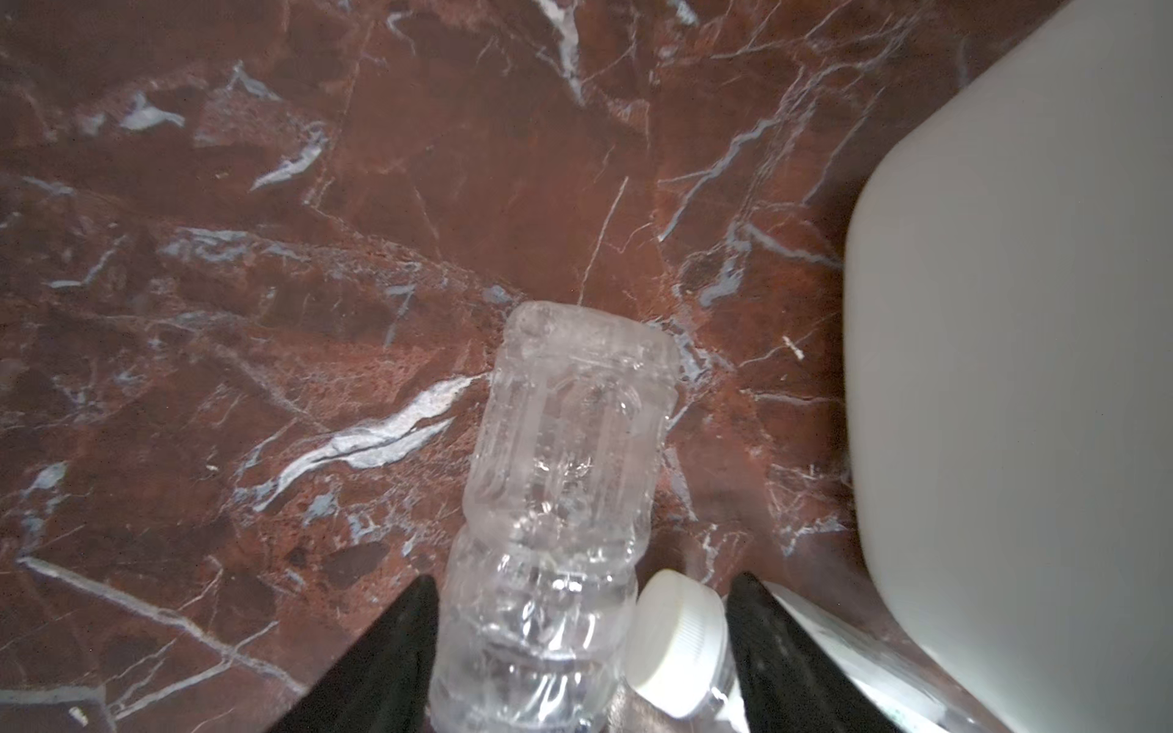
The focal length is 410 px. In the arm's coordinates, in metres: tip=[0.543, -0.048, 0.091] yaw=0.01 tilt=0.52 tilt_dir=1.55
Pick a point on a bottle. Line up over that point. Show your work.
Bottle: pixel (531, 601)
Where the gripper would land: (579, 563)
Gap right in the picture: about -0.013 m
Gap up in the picture: about -0.010 m
Picture right, in the arm's axes = (cos(yaw), sin(yaw)) = (cos(0.01), sin(0.01)) = (1.000, 0.010)
Picture up, in the arm's axes = (-sin(yaw), cos(yaw)) = (-0.010, 1.000)
Move = gap right * picture right + gap up * picture up = -0.013 * (1.000, 0.010) + (-0.010) * (-0.010, 1.000) = (-0.013, -0.010) m
Goal = tip + move = (0.543, -0.048) + (-0.013, -0.010) = (0.530, -0.058) m
Length of the move = sqrt((-0.013)^2 + (-0.010)^2) = 0.016 m
Already lined up (within 0.02 m)? 0.016 < 0.02, so yes
